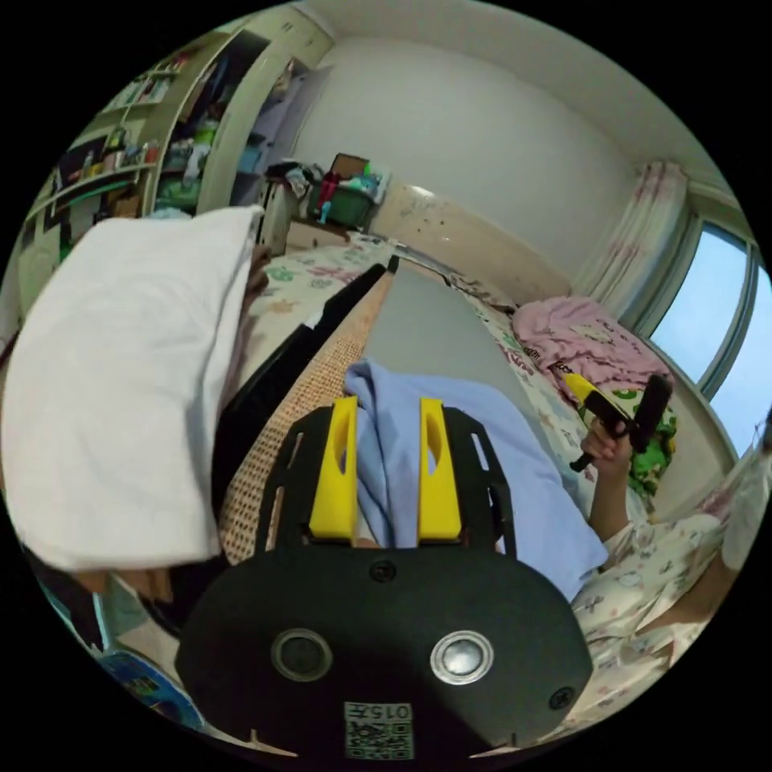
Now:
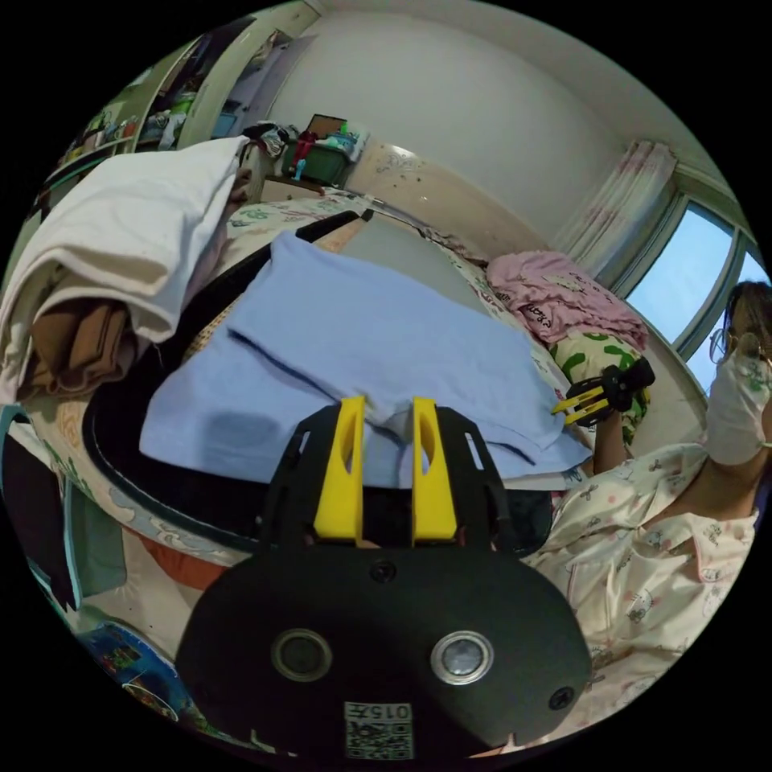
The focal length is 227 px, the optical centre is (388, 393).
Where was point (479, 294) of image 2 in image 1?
[509, 356]
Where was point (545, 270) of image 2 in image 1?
[572, 318]
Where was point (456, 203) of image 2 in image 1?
[479, 246]
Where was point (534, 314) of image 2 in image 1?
[563, 372]
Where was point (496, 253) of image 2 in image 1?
[521, 298]
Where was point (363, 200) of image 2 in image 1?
[387, 245]
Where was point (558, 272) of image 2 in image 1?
[584, 319]
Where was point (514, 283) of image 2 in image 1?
[542, 337]
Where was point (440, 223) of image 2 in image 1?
[464, 268]
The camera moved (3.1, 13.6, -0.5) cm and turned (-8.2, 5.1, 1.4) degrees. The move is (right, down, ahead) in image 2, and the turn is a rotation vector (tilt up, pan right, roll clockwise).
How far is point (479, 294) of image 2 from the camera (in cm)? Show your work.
In image 1: (509, 356)
Lens distortion: too large to triangulate
Depth: about 86.2 cm
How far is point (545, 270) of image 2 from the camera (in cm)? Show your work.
In image 1: (572, 318)
Lens distortion: too large to triangulate
Depth: about 110.3 cm
